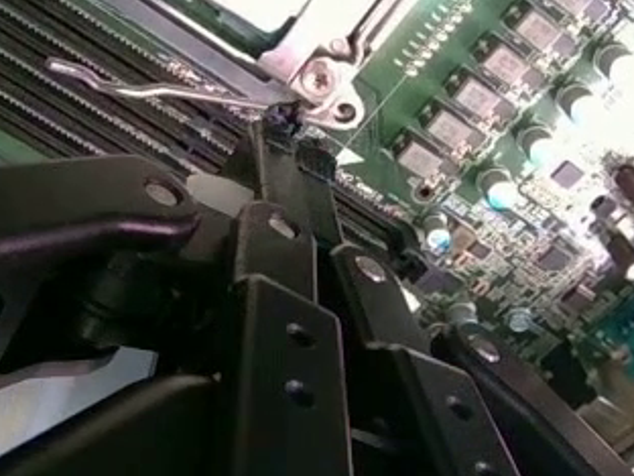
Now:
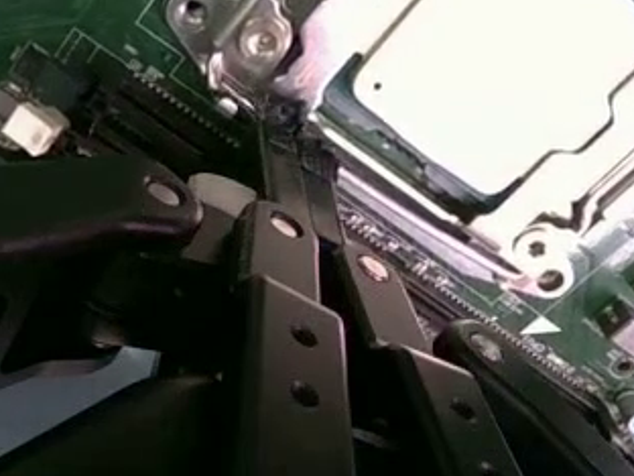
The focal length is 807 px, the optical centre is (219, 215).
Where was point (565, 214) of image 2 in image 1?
[343, 50]
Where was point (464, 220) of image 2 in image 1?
[256, 58]
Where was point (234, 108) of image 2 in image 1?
out of view
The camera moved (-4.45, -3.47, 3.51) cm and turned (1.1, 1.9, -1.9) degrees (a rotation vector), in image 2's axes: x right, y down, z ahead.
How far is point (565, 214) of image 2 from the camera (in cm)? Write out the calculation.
In image 1: (343, 50)
Lens distortion: small
Without the rotation = (343, 50) rotated by (-1.1, -1.9, 1.9) degrees = (320, 71)
Shift in x = 320 - 565 = -245 px
Pixels from centre = 320 - 219 = 101 px
Depth = (focal length * move right - pixels from centre * move ahead) / shift = (807 * (-4.45) - 101 * 3.51) / (-245) = (-3591.15 - 354.51) / (-245) = -3945.66 / (-245) = 16.1 cm
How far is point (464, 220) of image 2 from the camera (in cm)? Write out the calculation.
In image 1: (256, 58)
Lens distortion: small
Without the rotation = (256, 58) rotated by (-1.1, -1.9, 1.9) degrees = (234, 75)
Shift in x = 234 - 464 = -230 px
Pixels from centre = 234 - 219 = 15 px
Depth = (focal length * move right - pixels from centre * move ahead) / shift = (807 * (-4.45) - 15 * 3.51) / (-230) = (-3591.15 - 52.65) / (-230) = -3643.8 / (-230) = 15.8 cm
